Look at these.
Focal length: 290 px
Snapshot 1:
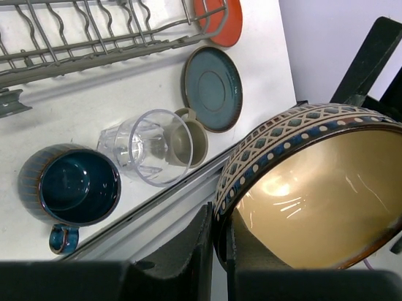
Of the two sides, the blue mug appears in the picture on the left.
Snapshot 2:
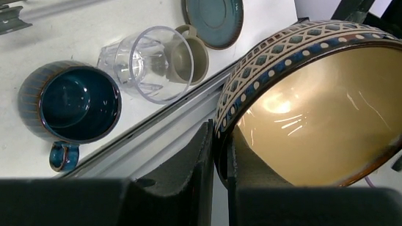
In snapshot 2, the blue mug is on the left.
